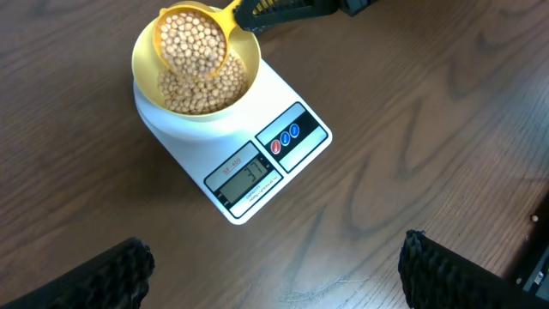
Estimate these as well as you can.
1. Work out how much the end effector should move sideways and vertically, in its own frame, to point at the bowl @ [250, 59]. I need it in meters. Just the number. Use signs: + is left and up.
+0.028, +0.033
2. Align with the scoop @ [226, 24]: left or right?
left
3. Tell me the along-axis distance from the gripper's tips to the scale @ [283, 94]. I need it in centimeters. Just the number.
25.2
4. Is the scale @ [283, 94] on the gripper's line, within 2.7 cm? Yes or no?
yes
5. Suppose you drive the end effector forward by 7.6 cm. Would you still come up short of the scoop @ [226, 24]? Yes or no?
yes
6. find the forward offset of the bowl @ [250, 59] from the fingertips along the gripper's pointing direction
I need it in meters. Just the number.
0.233
